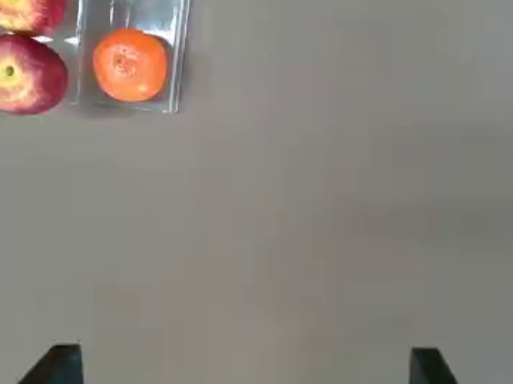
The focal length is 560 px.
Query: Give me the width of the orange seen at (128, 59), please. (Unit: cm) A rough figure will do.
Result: The real-world width of the orange seen at (128, 59) is close to 7 cm.
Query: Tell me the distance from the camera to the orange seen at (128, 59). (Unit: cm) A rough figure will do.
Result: The camera sees the orange seen at (128, 59) at a depth of 56 cm.
